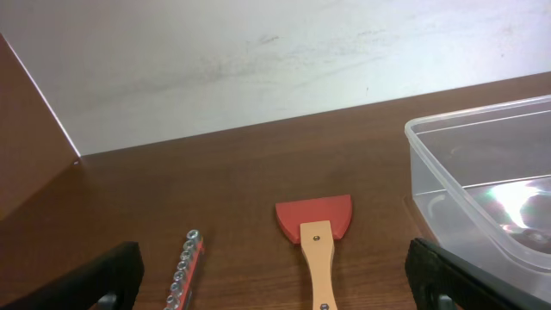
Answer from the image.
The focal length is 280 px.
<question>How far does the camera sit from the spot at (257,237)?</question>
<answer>0.337 m</answer>
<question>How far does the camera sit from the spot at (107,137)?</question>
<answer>0.666 m</answer>
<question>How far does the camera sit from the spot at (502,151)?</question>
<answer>0.308 m</answer>
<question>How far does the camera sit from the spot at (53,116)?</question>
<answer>0.641 m</answer>
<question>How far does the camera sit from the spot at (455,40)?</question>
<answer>0.541 m</answer>
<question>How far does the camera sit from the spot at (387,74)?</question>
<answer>0.578 m</answer>
